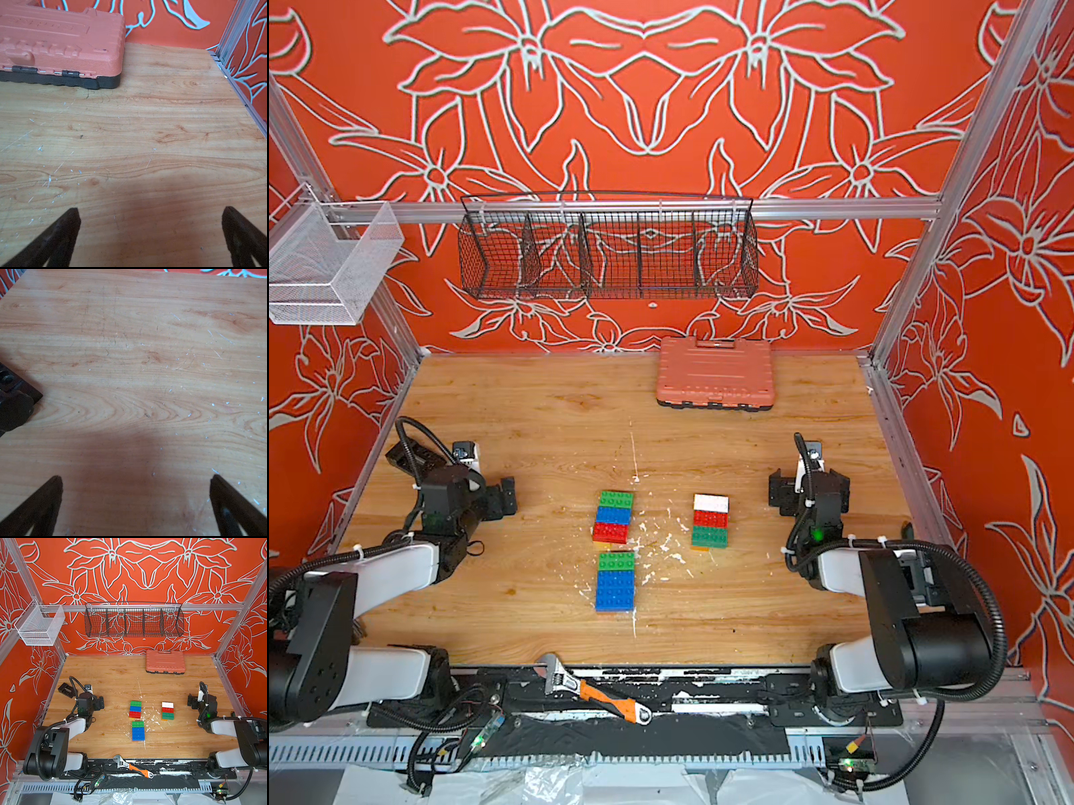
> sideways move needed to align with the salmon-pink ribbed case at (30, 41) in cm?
left by 17.4
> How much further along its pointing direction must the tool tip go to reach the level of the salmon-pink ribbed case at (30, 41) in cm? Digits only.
17.7
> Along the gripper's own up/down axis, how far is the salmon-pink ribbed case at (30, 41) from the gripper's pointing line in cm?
up by 9.9
